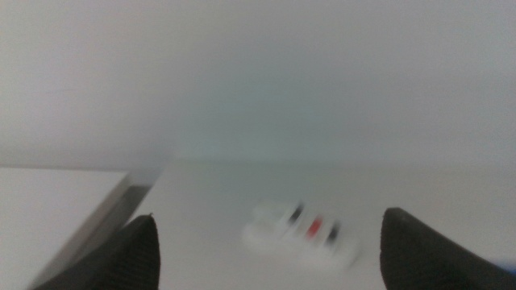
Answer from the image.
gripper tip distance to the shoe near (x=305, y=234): 332 millimeters.
